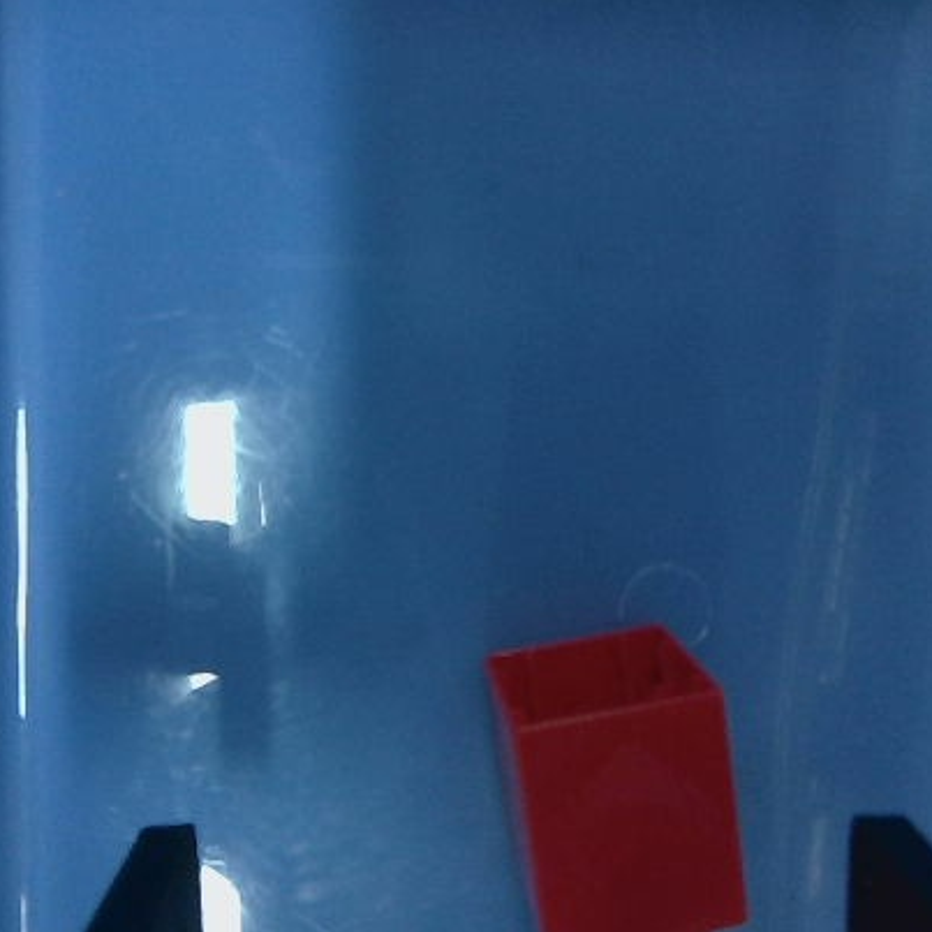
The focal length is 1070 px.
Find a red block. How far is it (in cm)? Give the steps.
Location: (616, 715)
Edges: (526, 845), (733, 804)
Size in the image = sqrt((733 - 526)^2 + (845 - 804)^2) = 211 px
Physical size ≈ 3.0 cm
Distance from the camera = focal length * physical size / size in the image = 1070 * 3.0 / 211 = 15.2 cm
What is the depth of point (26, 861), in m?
0.17
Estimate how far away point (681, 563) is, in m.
0.18
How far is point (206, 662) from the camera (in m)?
0.17
